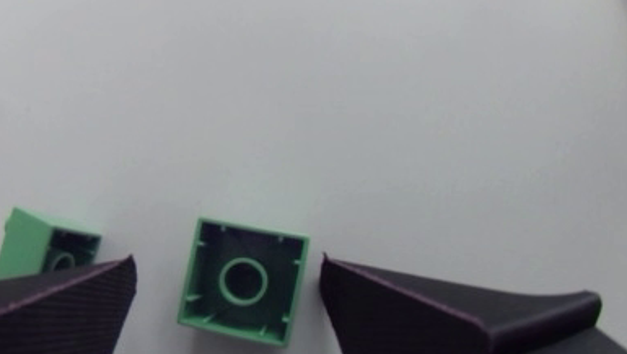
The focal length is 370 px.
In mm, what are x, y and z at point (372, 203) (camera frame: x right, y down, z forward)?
(20, 9, 125)

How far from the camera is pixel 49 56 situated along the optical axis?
0.441 feet

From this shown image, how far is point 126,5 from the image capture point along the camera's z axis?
14.1 centimetres

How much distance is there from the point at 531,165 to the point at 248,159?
0.369 feet

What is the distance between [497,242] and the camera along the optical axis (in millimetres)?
124

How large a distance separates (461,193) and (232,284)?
8.5 centimetres

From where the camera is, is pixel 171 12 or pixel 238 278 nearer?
pixel 238 278

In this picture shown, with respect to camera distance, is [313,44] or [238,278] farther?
[313,44]

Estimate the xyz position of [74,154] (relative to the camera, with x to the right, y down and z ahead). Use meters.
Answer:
(-0.094, -0.009, 0.124)

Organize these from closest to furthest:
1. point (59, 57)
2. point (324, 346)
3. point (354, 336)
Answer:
point (354, 336) < point (324, 346) < point (59, 57)

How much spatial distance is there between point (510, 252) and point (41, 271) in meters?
0.159

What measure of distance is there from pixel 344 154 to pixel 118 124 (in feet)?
0.285

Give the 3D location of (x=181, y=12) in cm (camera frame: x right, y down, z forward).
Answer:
(-5.4, -7.2, 14.0)

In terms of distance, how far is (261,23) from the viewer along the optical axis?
0.140 metres

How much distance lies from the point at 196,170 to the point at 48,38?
10.9cm

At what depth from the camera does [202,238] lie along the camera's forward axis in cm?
9.9

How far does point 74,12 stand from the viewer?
14.0 cm

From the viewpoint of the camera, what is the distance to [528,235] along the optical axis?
0.410 ft

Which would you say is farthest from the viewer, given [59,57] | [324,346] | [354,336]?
[59,57]

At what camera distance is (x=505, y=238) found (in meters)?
0.124

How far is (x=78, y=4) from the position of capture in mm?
142

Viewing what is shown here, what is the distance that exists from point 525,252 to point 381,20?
10.7cm
